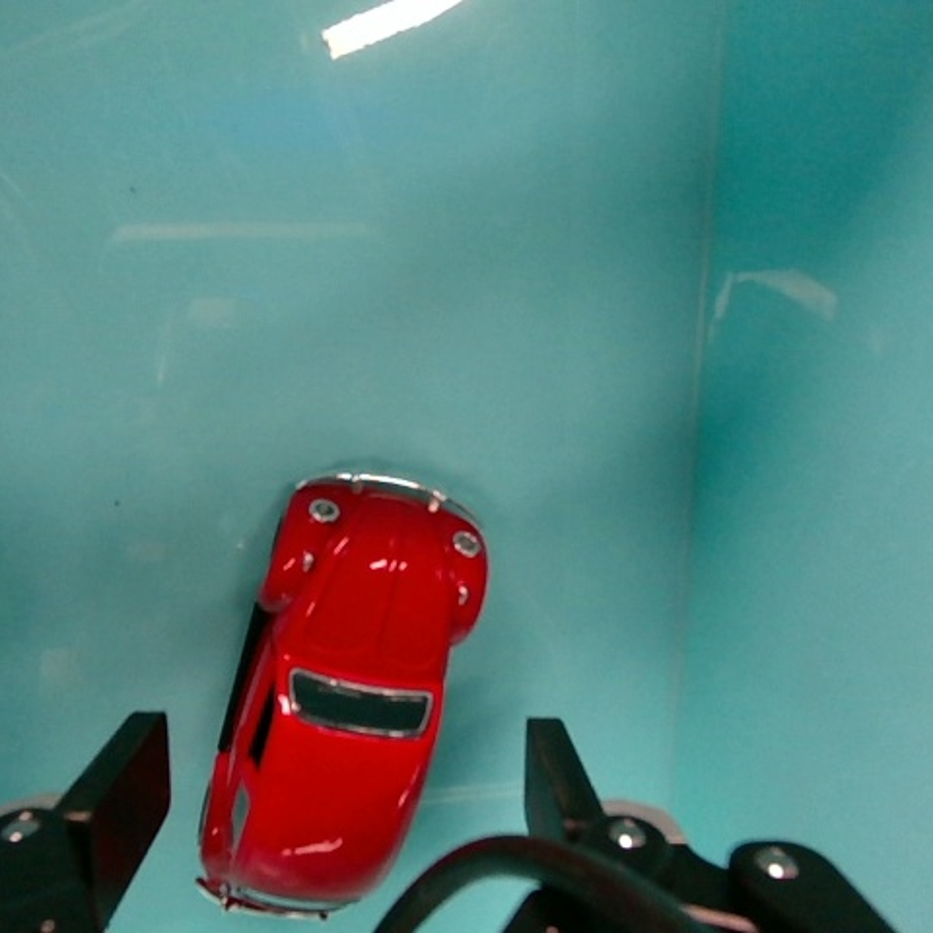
Relative to my fingertips, how far to the side is the glossy red beetle toy in m?

Right by 0.006 meters.

